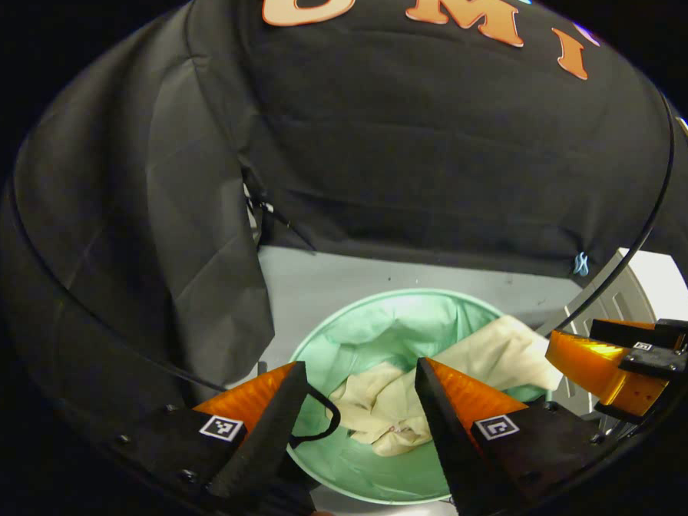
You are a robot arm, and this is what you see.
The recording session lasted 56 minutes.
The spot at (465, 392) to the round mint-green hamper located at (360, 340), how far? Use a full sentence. Between the spot at (465, 392) and the round mint-green hamper located at (360, 340), the distance is 29.0 cm.
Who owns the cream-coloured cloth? The photo can't tell.
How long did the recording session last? The recording session lasted 56 minutes.
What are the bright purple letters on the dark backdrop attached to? The large letters are orange, not purple, and they are on the black fabric backdrop.
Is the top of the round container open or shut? It is open.
